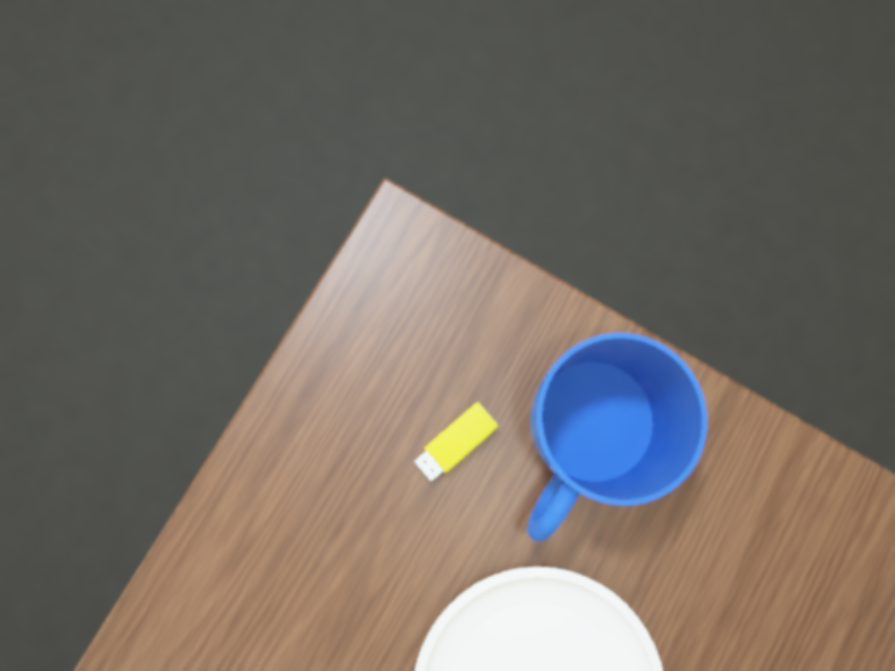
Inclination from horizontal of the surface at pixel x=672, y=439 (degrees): 85 deg
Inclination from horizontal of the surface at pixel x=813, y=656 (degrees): 0 deg
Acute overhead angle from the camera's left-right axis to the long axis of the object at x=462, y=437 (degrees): 41 deg
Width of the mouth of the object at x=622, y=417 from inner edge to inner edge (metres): 0.079 m
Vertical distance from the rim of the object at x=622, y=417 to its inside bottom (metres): 0.067 m
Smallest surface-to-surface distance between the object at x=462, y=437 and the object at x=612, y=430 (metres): 0.018 m
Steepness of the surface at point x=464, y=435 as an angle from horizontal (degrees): 0 deg
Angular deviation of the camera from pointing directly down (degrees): 8 deg
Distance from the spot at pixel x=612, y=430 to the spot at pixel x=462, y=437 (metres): 0.087 m
